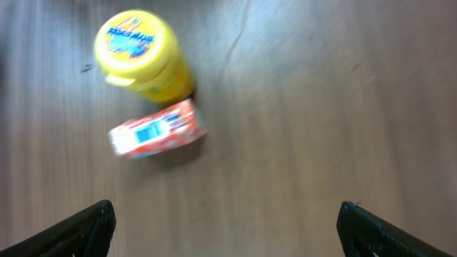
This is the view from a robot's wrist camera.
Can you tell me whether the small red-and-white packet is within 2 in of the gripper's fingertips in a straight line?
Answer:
no
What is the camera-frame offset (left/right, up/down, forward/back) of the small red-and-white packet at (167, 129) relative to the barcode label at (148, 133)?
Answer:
right: 0.7 in, up: 0.1 in and back: 0.0 in
